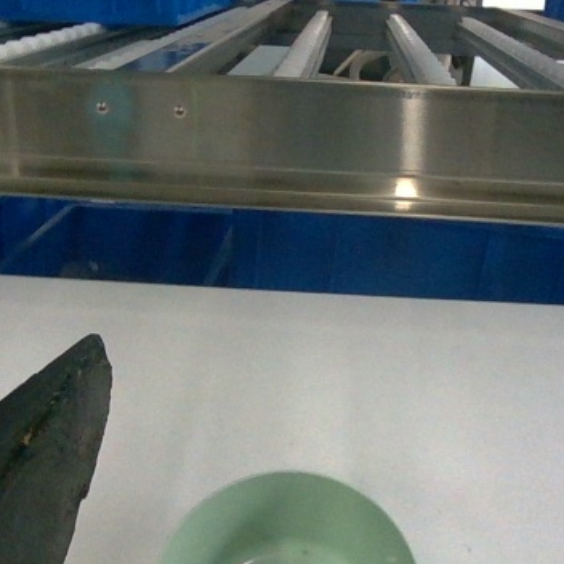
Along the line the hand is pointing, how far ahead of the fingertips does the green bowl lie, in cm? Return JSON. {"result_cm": 12.7}
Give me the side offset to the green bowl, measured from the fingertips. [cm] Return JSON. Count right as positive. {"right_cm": -3.4}
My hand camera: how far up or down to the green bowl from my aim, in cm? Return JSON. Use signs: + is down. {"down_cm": 23.7}
